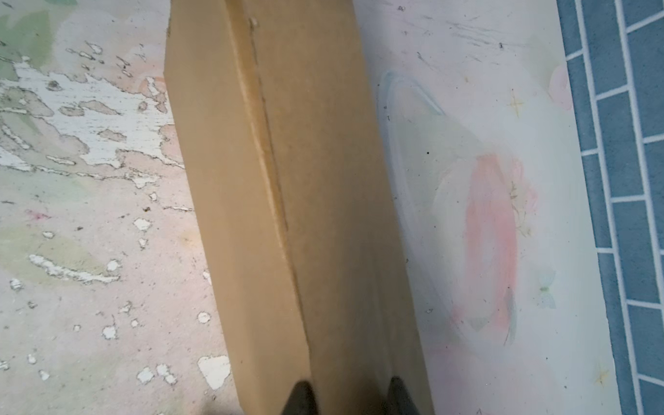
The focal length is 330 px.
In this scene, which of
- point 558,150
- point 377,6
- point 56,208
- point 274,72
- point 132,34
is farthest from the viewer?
point 558,150

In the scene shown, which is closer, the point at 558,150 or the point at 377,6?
the point at 377,6

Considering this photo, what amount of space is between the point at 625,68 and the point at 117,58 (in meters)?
0.526

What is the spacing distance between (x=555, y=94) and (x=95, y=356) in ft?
1.644

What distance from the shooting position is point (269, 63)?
8.1cm

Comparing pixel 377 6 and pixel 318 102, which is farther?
pixel 377 6

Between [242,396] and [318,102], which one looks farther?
[242,396]

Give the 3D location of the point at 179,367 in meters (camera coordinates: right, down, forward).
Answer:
(-0.091, 0.090, 0.200)

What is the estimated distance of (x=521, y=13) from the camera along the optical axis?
1.239ft

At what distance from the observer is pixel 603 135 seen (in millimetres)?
418

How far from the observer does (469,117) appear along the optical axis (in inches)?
12.86

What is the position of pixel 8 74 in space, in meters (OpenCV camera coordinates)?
(-0.168, -0.065, 0.179)

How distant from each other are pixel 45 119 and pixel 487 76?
368 millimetres

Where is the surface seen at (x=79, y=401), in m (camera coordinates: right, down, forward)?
(-0.134, 0.097, 0.180)

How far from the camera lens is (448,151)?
1.018 ft

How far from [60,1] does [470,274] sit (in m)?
0.351

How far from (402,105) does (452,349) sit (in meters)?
0.210

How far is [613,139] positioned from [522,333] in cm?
27.1

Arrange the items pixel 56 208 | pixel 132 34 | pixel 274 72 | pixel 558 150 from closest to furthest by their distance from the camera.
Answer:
pixel 274 72 < pixel 56 208 < pixel 132 34 < pixel 558 150

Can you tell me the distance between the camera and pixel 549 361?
353 mm

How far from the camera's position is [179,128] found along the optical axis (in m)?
0.194

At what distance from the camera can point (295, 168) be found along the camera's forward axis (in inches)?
3.25

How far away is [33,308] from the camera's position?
175 millimetres
